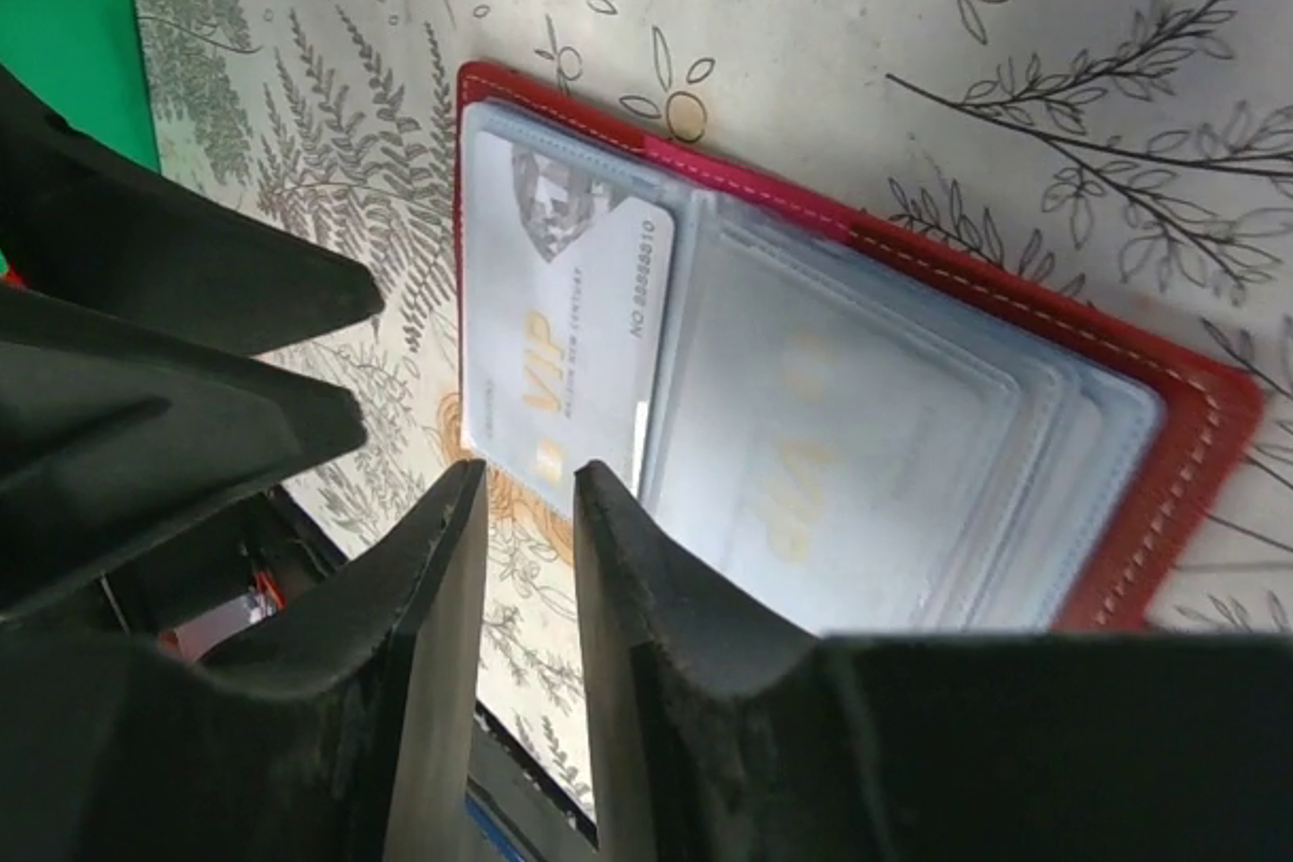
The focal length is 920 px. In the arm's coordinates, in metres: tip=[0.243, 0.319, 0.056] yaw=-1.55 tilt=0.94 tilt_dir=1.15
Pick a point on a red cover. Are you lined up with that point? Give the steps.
Red cover: pixel (1209, 393)
Where the gripper would land if it went straight down: (698, 392)
Offset right in the picture: about 0.073 m
Offset up in the picture: about 0.030 m
Picture right, in the arm's axes = (cos(yaw), sin(yaw)) = (cos(-1.55), sin(-1.55)) = (0.021, -1.000)
Picture up, in the arm's axes = (-sin(yaw), cos(yaw)) = (1.000, 0.021)
Move = offset right * picture right + offset up * picture up = 0.073 * (0.021, -1.000) + 0.030 * (1.000, 0.021) = (0.032, -0.072) m
New position = tip + move = (0.243, 0.319) + (0.032, -0.072) = (0.275, 0.247) m
Length of the move = sqrt(0.032^2 + (-0.072)^2) = 0.079 m
Lined up (within 0.02 m)? 0.079 >= 0.02, so no
